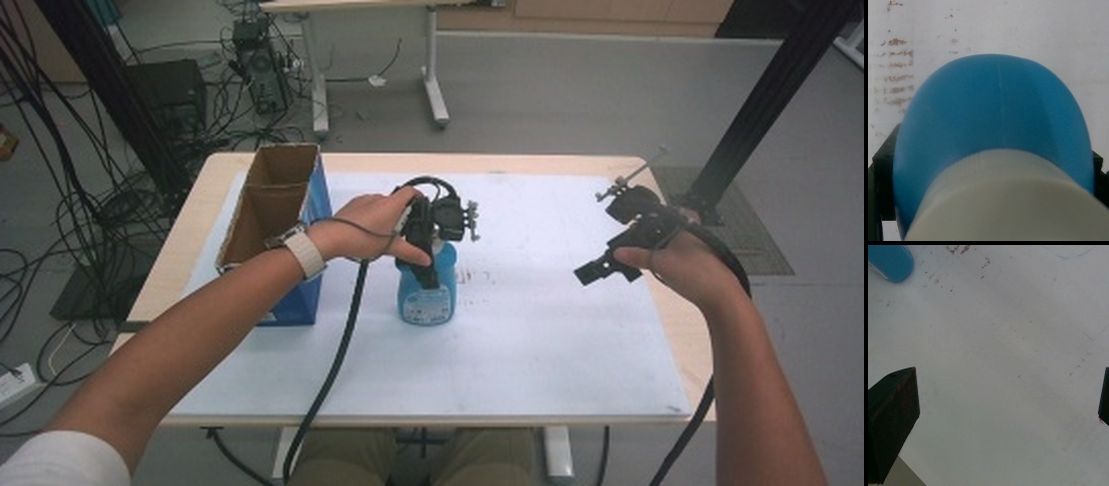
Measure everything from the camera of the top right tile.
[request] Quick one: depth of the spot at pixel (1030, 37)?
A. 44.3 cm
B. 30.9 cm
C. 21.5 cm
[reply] C
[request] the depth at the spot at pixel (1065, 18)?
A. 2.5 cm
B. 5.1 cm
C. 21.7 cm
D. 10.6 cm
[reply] C
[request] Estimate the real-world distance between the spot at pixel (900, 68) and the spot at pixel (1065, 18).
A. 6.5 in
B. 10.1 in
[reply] A
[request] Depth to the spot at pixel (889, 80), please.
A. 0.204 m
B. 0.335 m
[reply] A
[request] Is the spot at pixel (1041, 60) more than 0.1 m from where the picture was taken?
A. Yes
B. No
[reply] A
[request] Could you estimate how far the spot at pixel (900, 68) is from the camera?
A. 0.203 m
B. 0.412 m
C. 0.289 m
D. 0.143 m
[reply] A
